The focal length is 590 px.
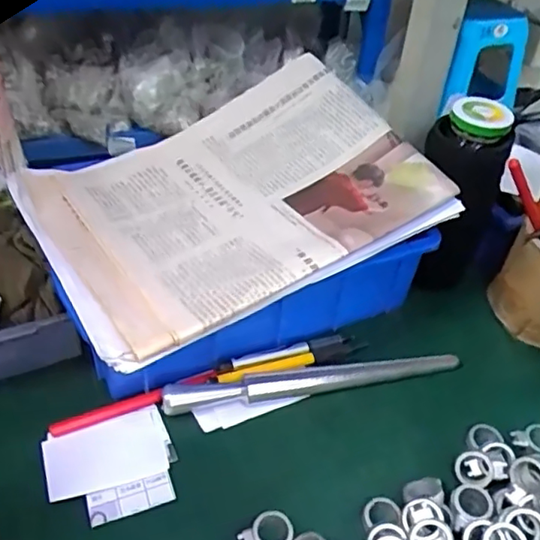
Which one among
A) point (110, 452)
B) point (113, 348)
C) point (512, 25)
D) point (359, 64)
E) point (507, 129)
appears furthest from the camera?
point (359, 64)

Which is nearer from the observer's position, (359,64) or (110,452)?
(110,452)

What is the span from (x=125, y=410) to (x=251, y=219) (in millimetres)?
175

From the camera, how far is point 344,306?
49.9 centimetres

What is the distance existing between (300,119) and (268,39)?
95.70 inches

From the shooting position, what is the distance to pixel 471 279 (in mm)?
573

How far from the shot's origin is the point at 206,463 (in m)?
0.416

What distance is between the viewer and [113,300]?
0.398 meters

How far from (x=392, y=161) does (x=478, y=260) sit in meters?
0.150

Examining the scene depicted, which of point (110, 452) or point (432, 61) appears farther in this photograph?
point (432, 61)

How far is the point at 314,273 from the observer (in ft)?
1.378

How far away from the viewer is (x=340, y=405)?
46.3cm

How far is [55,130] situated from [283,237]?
2.562m

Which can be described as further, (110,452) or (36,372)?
(36,372)

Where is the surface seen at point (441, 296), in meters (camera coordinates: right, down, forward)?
(0.170, 0.026, 0.575)

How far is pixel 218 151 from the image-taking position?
53.3cm

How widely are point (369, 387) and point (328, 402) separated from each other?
0.037m

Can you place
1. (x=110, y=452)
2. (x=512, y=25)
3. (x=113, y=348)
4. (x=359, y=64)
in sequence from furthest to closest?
(x=359, y=64) → (x=512, y=25) → (x=110, y=452) → (x=113, y=348)

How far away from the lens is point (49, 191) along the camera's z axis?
1.568ft

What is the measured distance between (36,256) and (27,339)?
7.8cm

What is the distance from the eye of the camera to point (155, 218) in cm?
47.1

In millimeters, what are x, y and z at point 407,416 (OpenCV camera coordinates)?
(110, 117, 463)

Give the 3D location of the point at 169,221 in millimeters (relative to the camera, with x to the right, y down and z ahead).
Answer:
(-79, -38, 465)
